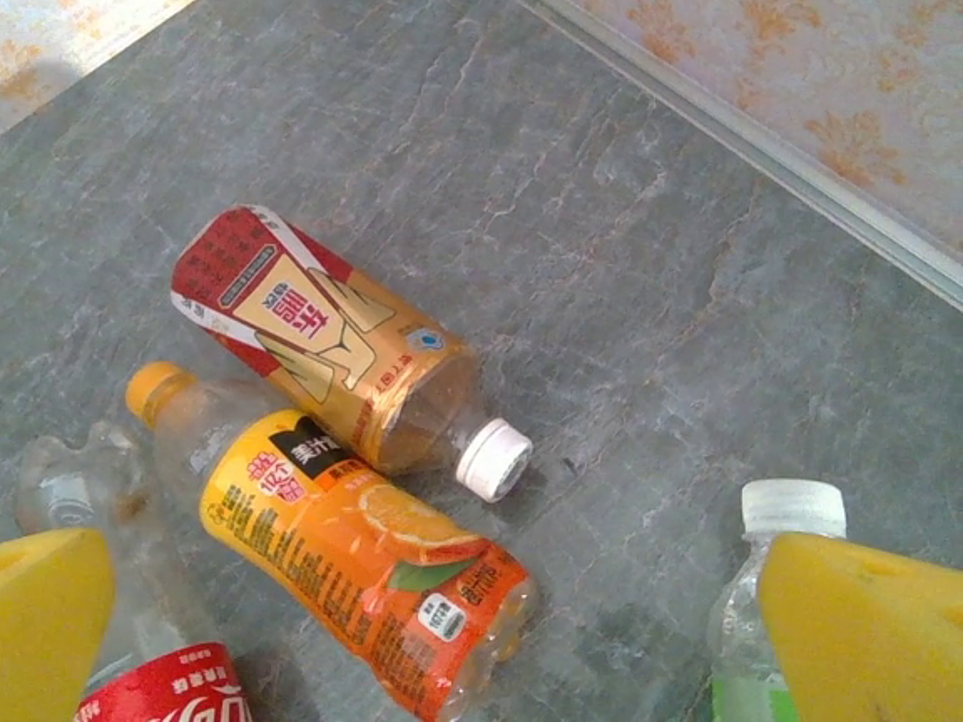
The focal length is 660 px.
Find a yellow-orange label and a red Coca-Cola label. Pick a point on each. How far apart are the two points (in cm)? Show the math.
Yellow-orange label: at (407, 587), depth ≈ 21.9 cm
Red Coca-Cola label: at (188, 684), depth ≈ 23.8 cm
Gap across the image ≈ 9.3 cm
Depth gap = 23.8 - 21.9 = 1.9 cm
Total distance = √(gap across the image² + depth gap²) = √(9.3² + 1.9²) = 9.5 cm
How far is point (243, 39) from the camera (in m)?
0.477
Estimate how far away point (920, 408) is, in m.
0.261
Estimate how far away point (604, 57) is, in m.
0.383
